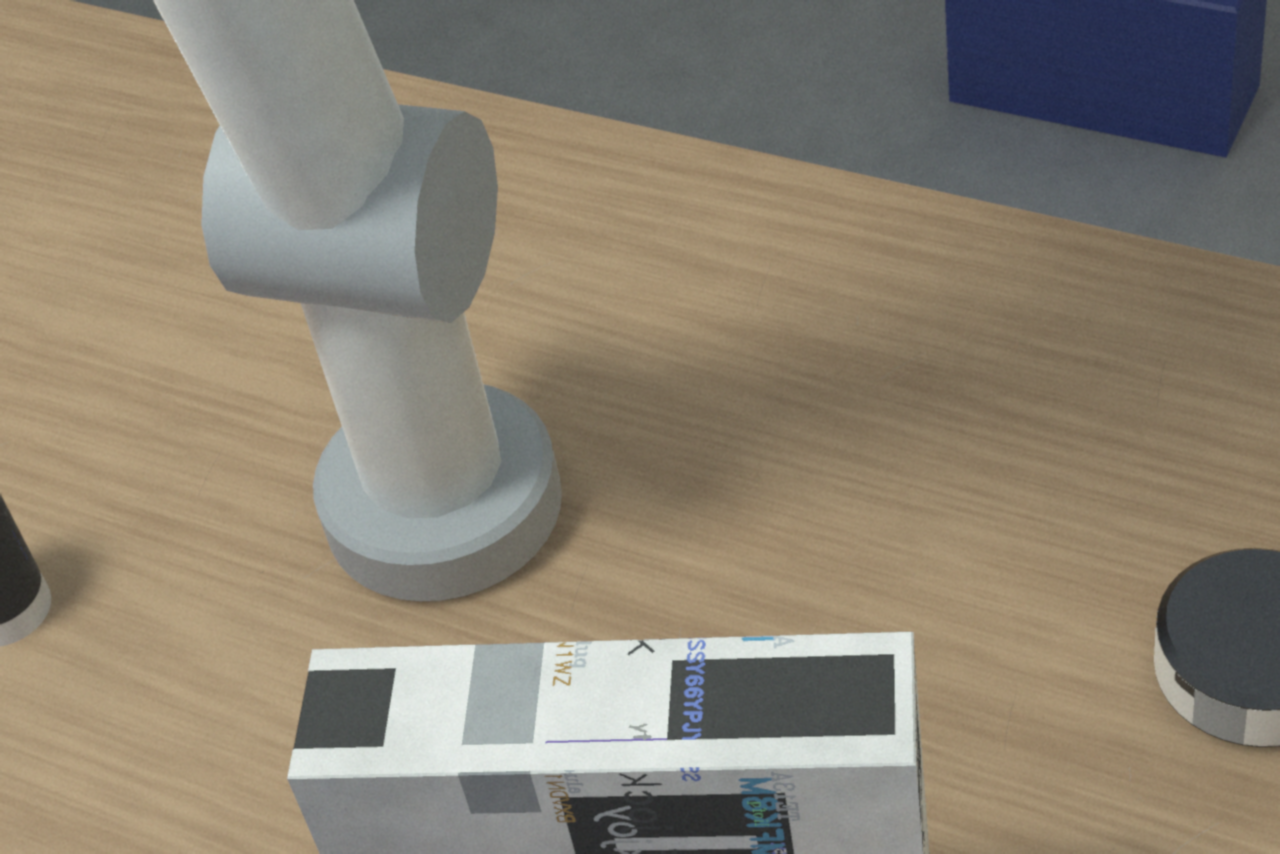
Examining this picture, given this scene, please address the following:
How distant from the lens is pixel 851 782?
2.630 feet

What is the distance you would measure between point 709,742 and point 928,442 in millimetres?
334

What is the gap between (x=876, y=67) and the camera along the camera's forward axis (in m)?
2.671

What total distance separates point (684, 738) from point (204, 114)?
2.193 feet

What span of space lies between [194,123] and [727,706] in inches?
26.03

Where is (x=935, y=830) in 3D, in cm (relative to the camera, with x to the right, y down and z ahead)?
(12.3, 16.8, 96.0)

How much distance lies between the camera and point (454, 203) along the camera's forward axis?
949 millimetres

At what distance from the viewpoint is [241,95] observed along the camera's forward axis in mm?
859

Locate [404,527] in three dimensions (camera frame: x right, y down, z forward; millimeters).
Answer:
(-109, 46, 1065)

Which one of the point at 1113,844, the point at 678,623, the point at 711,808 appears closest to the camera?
the point at 711,808

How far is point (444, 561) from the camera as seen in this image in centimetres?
105.3

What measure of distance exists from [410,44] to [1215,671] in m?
2.016

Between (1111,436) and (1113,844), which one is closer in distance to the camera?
(1113,844)

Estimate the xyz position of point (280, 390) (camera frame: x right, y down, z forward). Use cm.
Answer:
(-18.5, -1.9, 118.6)

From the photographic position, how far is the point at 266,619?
108.4cm

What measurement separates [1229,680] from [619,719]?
0.923 feet

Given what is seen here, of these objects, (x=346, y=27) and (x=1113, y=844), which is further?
(x=1113, y=844)

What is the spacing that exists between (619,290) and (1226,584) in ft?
1.207

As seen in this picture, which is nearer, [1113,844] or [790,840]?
[790,840]

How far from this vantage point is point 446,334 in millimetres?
1000

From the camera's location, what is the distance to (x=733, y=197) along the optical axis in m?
1.239

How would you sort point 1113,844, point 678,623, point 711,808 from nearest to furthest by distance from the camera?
point 711,808 → point 1113,844 → point 678,623

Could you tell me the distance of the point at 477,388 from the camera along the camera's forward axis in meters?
1.042
